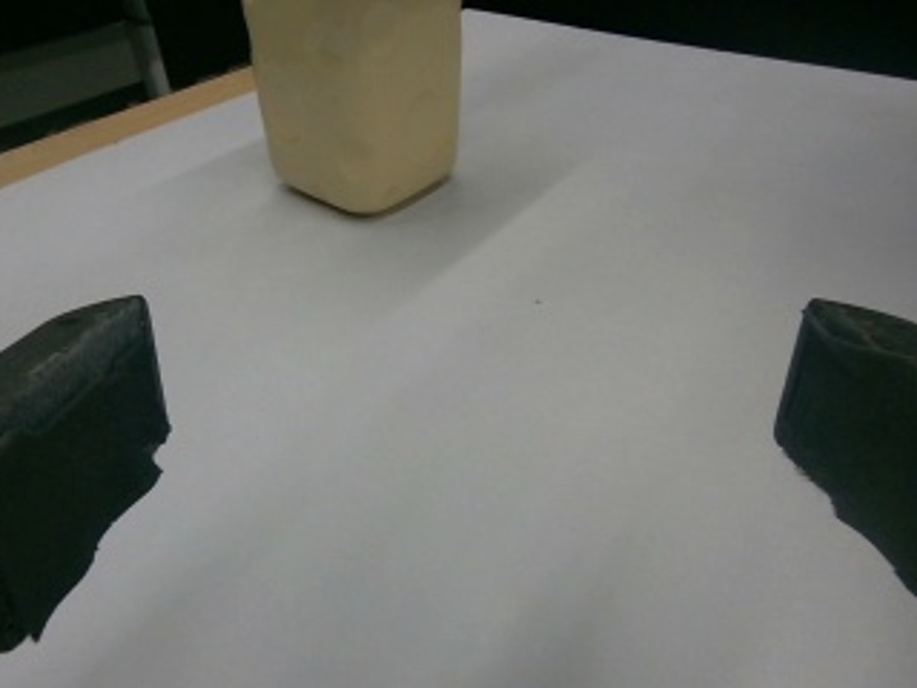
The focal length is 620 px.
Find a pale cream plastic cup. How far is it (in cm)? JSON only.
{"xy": [359, 98], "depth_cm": 27.1}
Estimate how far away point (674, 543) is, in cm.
18.0
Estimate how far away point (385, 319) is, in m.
0.257
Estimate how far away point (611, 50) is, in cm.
52.2
